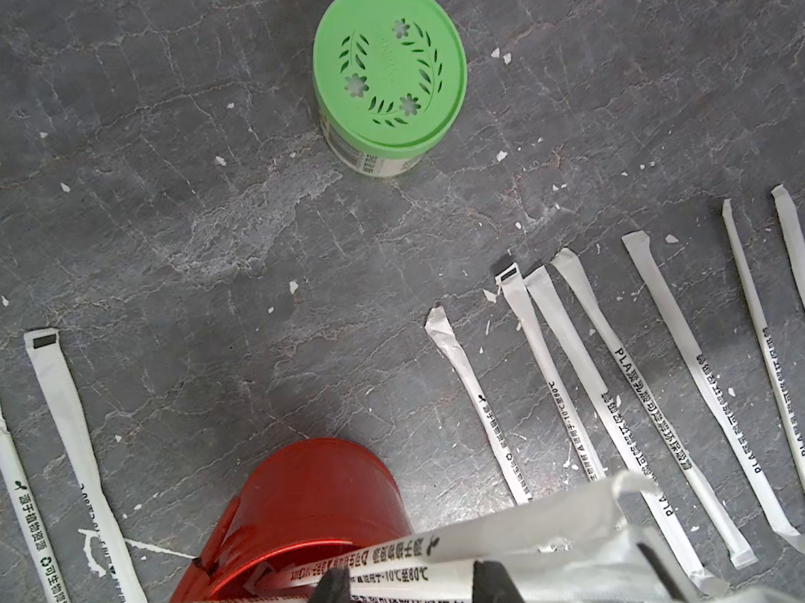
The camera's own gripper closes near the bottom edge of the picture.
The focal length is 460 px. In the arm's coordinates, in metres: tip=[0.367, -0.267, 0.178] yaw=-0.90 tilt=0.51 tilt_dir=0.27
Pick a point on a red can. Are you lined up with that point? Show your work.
Red can: pixel (326, 492)
Spot straight below the gripper: (351, 439)
Gap right in the image ≈ -0.015 m
Gap up in the image ≈ -0.006 m
Image right, in the arm's axes = (cos(yaw), sin(yaw)) = (cos(-0.90), sin(-0.90)) = (0.622, -0.783)
Image up, in the arm's axes = (-sin(yaw), cos(yaw)) = (0.783, 0.622)
Move = gap right × image right + gap up × image up = -0.015 × (0.622, -0.783) + (-0.006) × (0.783, 0.622) = (-0.014, 0.008) m
New position = tip + move = (0.367, -0.267) + (-0.014, 0.008) = (0.353, -0.259) m
Distance to move = √((-0.014)² + 0.008²) = 0.016 m
Lined up (within 0.02 m)? 0.016 < 0.02, so yes
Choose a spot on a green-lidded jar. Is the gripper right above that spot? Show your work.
Green-lidded jar: pixel (390, 80)
Spot straight below the gripper: (351, 439)
Gap right in the image ≈ 0.013 m
Gap up in the image ≈ 0.155 m
Image right, in the arm's axes = (cos(yaw), sin(yaw)) = (cos(-0.90), sin(-0.90)) = (0.622, -0.783)
Image up, in the arm's axes = (-sin(yaw), cos(yaw)) = (0.783, 0.622)
Move = gap right × image right + gap up × image up = 0.013 × (0.622, -0.783) + 0.155 × (0.783, 0.622) = (0.129, 0.086) m
New position = tip + move = (0.367, -0.267) + (0.129, 0.086) = (0.496, -0.181) m
Distance to move = √(0.129² + 0.086²) = 0.155 m
Lined up (within 0.02 m)? 0.155 ≥ 0.02, so no
